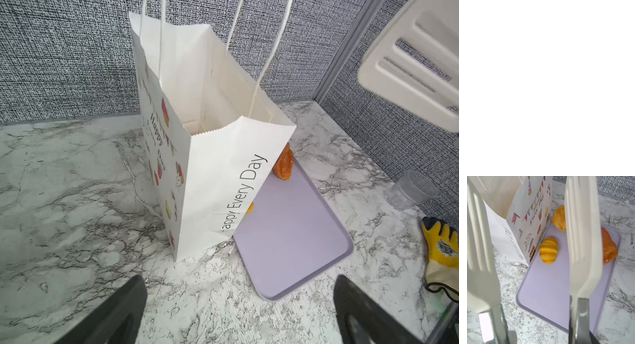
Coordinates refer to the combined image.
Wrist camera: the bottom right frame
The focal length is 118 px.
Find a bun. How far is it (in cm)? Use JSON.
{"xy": [559, 218], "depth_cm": 42.2}
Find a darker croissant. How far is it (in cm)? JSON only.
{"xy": [608, 246], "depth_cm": 38.4}
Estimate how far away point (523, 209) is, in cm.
21.1
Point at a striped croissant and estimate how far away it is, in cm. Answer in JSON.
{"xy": [548, 251], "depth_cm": 38.9}
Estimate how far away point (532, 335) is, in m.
0.363
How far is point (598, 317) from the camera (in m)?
0.362
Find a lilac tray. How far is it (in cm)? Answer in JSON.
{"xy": [548, 289], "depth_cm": 39.5}
